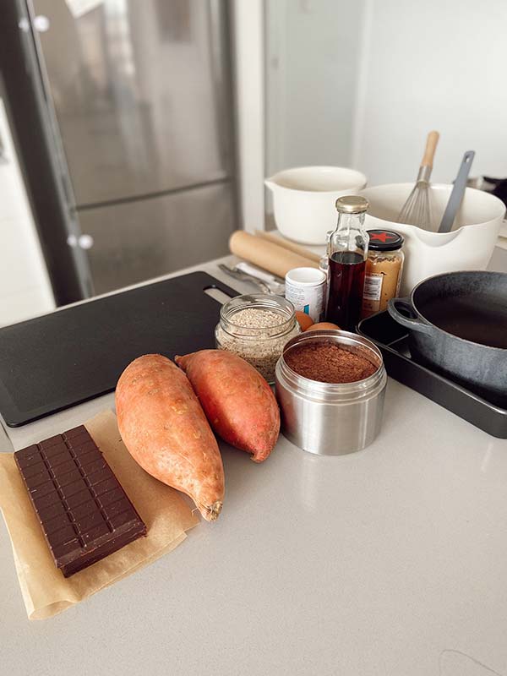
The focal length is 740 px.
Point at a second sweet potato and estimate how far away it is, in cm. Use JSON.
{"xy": [234, 400], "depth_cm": 81.4}
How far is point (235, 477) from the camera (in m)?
0.83
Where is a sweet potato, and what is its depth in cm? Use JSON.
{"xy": [170, 432], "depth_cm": 77.2}
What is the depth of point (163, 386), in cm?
80.6
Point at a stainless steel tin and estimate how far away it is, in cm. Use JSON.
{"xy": [331, 400], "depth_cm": 80.3}
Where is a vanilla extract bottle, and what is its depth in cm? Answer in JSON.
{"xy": [347, 263], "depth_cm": 96.0}
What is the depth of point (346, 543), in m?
0.75
